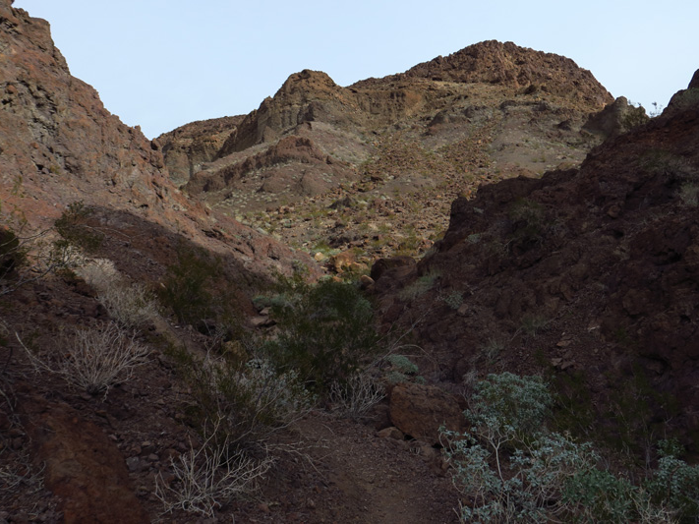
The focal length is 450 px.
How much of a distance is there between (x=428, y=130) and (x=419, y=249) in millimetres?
21081

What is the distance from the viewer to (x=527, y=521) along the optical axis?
2636 mm

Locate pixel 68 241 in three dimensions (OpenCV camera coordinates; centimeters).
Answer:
(-229, -17, 368)

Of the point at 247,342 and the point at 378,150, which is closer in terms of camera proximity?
the point at 247,342

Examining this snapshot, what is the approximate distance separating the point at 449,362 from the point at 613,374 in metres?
2.43

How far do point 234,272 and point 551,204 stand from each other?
7436mm

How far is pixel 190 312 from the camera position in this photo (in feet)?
22.3

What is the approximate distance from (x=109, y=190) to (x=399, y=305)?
713 cm

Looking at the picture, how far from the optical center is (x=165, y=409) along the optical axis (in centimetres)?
341

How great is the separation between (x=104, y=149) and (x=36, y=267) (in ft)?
20.0

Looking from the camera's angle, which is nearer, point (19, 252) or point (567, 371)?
point (19, 252)

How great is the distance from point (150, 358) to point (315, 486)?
207 centimetres

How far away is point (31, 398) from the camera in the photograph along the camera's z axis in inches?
111

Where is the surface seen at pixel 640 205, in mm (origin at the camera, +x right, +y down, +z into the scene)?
(4633, -893, 7079)

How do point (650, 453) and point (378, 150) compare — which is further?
point (378, 150)

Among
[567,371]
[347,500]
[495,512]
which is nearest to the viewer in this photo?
[495,512]

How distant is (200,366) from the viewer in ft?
11.8

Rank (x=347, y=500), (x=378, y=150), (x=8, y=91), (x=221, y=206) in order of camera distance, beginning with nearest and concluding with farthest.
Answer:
1. (x=347, y=500)
2. (x=8, y=91)
3. (x=221, y=206)
4. (x=378, y=150)

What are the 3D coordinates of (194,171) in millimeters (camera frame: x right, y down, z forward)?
(-13011, -7592, 37790)

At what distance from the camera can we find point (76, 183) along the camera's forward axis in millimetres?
9667

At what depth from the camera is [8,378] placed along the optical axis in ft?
9.58

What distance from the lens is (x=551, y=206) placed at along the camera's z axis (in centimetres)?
837

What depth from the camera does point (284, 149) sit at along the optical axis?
1114 inches
